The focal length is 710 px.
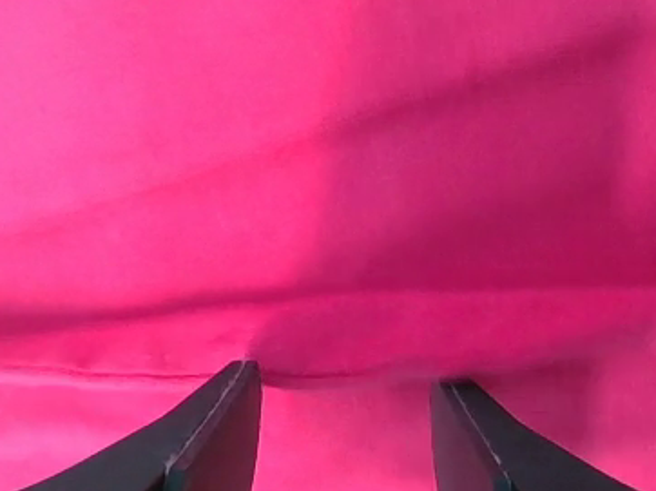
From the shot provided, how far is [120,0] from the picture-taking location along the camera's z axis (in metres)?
0.160

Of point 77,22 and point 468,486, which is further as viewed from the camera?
point 77,22

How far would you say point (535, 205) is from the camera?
0.132 meters

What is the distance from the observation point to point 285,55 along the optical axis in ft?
0.479

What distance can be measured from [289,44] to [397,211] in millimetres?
40

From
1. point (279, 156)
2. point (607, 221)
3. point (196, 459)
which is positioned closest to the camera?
point (196, 459)

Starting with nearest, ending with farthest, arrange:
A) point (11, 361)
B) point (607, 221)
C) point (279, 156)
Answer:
1. point (607, 221)
2. point (279, 156)
3. point (11, 361)

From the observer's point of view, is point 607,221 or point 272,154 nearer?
point 607,221

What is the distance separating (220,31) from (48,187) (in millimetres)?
64

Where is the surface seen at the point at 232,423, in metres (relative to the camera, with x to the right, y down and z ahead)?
(-0.015, 0.029, 0.114)

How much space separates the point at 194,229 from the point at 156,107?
2.8 centimetres

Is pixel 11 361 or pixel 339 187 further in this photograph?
pixel 11 361

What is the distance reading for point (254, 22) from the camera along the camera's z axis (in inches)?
5.82

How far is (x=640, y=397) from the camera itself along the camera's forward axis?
133mm

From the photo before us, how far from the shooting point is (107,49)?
0.538 ft

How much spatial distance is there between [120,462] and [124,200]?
9.5 cm

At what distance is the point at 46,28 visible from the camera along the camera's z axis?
16.9 cm

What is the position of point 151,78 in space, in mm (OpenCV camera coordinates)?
(-39, -37, 160)

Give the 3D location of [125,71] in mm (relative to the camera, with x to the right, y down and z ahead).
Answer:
(-45, -39, 163)

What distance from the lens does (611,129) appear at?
0.124 meters

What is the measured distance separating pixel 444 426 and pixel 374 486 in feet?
0.158

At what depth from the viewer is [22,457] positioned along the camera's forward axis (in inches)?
8.13

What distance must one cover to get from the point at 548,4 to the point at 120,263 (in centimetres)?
11.4
